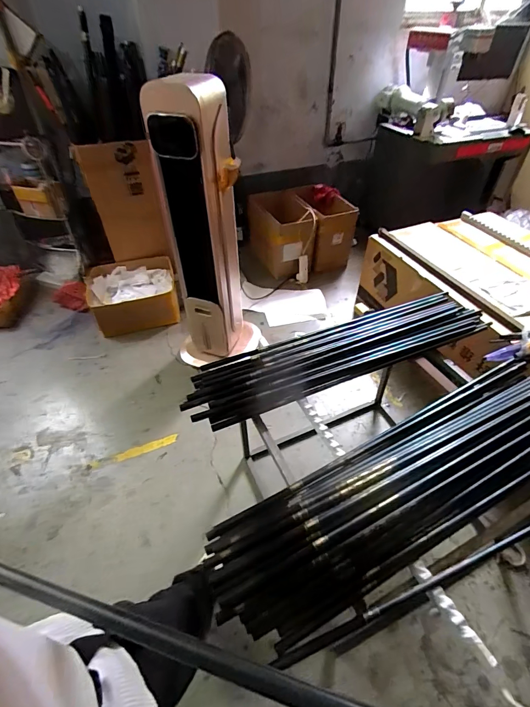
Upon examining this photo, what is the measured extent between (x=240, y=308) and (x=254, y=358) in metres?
0.851

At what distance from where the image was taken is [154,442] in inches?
57.87

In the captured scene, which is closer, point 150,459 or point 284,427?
point 150,459

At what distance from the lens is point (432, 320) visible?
119.9 cm

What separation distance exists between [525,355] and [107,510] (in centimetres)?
158.3

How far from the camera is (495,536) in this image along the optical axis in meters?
0.793

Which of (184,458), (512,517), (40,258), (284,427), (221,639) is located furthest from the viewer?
(40,258)

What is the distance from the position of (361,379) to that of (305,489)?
854mm

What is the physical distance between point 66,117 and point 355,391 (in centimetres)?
188.0

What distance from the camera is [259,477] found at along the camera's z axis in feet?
4.604

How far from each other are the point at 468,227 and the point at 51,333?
90.68 inches

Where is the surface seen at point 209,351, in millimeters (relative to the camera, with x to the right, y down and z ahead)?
(-274, -12, 1738)

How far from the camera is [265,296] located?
2097 millimetres

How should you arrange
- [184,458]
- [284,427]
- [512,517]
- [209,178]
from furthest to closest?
[284,427] > [184,458] > [209,178] > [512,517]

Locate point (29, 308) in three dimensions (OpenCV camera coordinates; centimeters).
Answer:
(-131.5, -25.3, 197.1)

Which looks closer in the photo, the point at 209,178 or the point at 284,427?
the point at 209,178

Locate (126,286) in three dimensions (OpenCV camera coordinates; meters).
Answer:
(-0.786, -0.381, 2.004)

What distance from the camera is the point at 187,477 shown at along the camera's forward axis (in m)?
1.360

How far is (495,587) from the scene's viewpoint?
1094 millimetres

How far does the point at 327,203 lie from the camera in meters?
2.280

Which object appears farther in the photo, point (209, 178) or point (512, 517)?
point (209, 178)

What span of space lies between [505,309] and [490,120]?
1464mm

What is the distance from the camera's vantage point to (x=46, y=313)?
6.460ft
